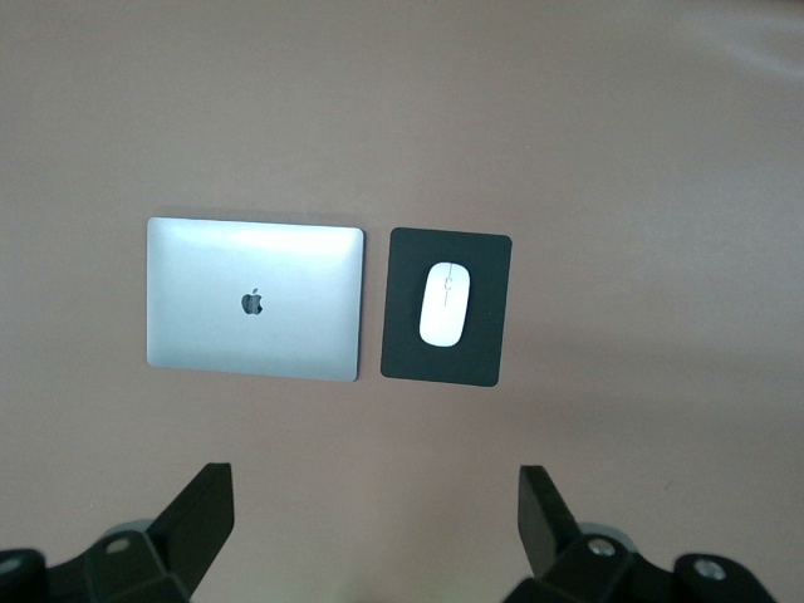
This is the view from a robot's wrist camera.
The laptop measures 0.210 meters across.
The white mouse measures 0.057 meters across.
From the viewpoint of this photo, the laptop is 0.677 meters away.
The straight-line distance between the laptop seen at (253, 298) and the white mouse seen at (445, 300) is 0.266 meters.
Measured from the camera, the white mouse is 0.650 meters away.
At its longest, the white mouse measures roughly 0.113 meters.
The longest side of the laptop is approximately 0.304 meters.
